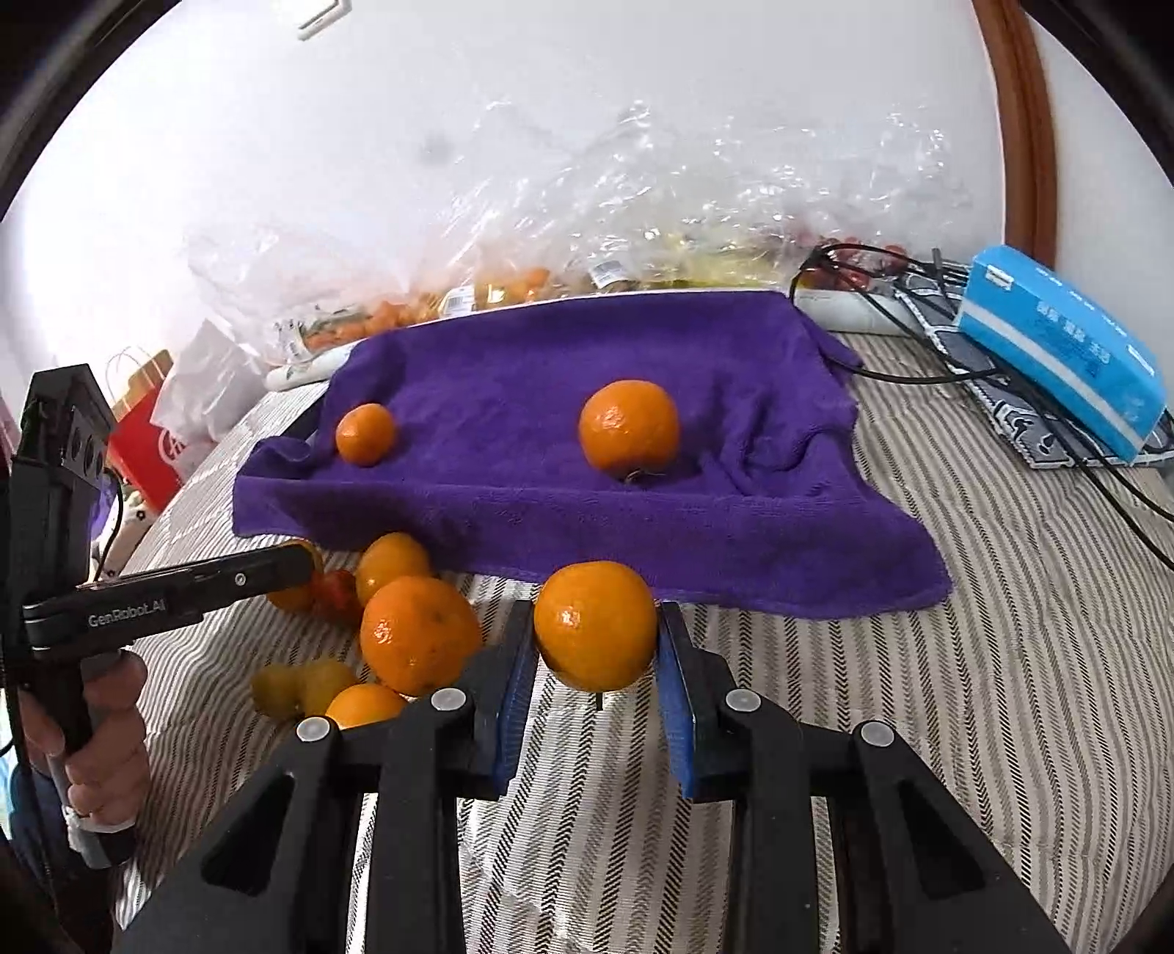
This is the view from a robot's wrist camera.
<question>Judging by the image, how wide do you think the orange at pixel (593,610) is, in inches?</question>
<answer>1.1 inches</answer>
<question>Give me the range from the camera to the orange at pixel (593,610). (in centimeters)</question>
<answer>10.0 centimeters</answer>
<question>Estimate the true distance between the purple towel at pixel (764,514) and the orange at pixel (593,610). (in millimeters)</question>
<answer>62 millimeters</answer>
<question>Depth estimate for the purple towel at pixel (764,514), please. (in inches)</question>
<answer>5.1 inches</answer>
